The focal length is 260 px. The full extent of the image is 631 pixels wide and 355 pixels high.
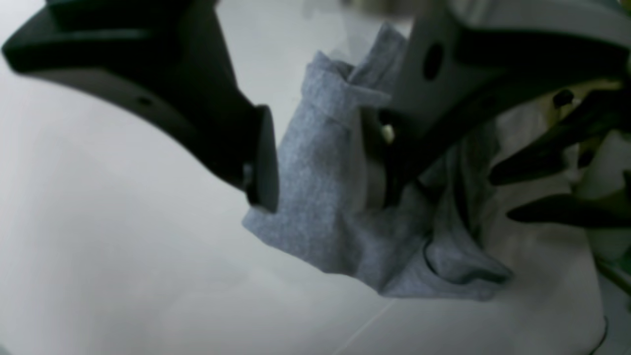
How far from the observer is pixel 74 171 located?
20.0 centimetres

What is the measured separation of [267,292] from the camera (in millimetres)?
273

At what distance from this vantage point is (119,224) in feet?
0.714

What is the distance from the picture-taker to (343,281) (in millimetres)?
295

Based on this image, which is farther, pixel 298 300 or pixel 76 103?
pixel 298 300

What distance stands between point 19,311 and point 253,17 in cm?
31.4

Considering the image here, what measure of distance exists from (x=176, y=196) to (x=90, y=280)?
0.101m

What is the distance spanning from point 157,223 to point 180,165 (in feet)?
0.178

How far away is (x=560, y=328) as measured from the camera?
0.444m

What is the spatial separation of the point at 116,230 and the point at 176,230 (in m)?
0.044

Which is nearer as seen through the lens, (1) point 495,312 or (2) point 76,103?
(2) point 76,103

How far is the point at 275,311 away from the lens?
28.2 centimetres

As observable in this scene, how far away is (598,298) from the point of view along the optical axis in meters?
0.455

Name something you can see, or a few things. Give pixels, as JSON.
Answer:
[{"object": "shirt", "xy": [320, 212]}]

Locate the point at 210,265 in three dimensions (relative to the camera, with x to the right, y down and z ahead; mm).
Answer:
(-99, 82, 248)

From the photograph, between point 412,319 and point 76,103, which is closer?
point 76,103

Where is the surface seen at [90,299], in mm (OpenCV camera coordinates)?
(-194, 105, 228)

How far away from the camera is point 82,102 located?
190mm
